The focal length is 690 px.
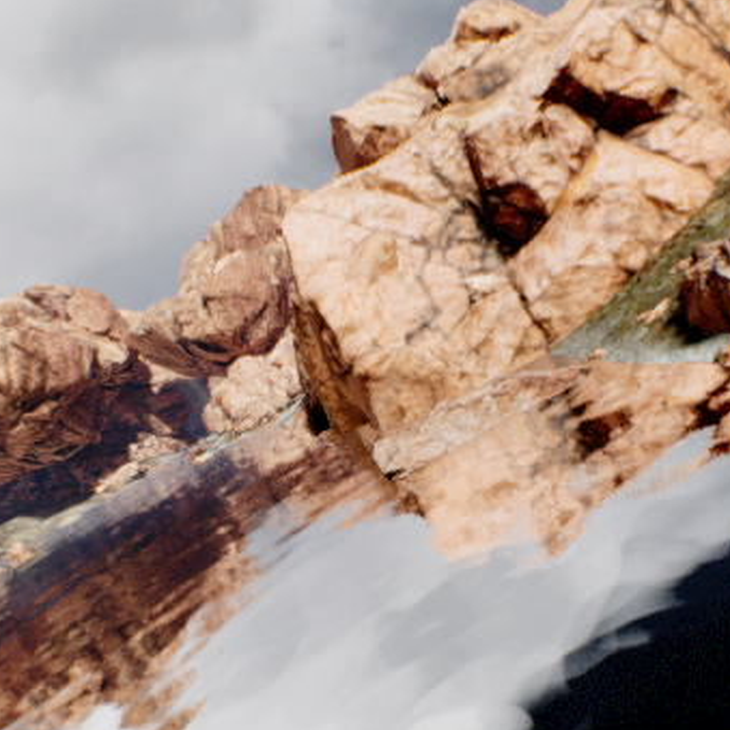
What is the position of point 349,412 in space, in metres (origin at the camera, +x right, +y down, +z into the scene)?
(-1.28, 4.55, 61.88)

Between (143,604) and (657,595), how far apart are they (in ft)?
105

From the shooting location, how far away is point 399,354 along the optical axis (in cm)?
5323

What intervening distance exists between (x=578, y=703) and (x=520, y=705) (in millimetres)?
1369

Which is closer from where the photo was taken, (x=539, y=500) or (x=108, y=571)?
(x=539, y=500)

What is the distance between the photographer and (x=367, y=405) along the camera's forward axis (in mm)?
55639

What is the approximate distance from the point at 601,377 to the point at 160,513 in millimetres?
52173

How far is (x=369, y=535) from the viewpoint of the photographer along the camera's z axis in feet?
100

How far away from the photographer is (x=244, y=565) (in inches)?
1421

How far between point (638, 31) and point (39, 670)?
62.3 m

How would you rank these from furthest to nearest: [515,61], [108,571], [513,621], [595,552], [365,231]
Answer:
[515,61] > [365,231] > [108,571] > [595,552] > [513,621]

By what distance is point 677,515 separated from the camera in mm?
18704

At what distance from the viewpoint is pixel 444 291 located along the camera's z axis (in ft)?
197

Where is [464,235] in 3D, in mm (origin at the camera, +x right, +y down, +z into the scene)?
(8801, -10832, 63234)

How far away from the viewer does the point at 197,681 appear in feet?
78.5

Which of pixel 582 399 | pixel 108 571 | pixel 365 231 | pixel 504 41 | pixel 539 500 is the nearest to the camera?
pixel 539 500

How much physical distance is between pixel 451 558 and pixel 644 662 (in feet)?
34.4

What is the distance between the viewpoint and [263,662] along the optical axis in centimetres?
2273

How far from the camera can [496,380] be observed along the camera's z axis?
129 feet

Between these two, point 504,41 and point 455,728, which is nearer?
point 455,728

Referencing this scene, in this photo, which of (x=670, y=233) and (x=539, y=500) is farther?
(x=670, y=233)

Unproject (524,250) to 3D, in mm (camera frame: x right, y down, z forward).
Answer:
(13602, -9202, 60684)

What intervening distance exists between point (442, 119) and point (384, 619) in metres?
54.3
